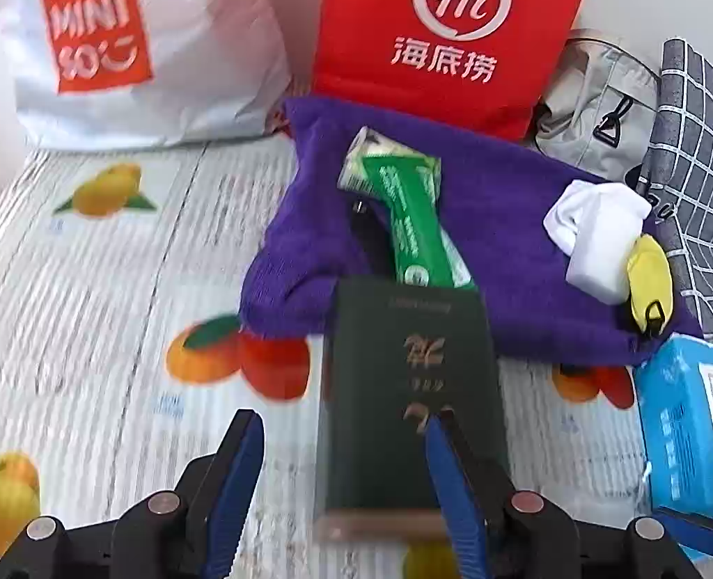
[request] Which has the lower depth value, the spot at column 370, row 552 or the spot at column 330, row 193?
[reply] The spot at column 370, row 552.
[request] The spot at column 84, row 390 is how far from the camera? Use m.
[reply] Approx. 0.200 meters.
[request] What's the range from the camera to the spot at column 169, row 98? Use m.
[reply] Approx. 0.276 meters.
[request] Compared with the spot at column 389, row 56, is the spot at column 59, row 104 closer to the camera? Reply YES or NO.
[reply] YES.
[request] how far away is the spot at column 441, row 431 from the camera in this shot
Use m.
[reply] Approx. 0.104 meters.
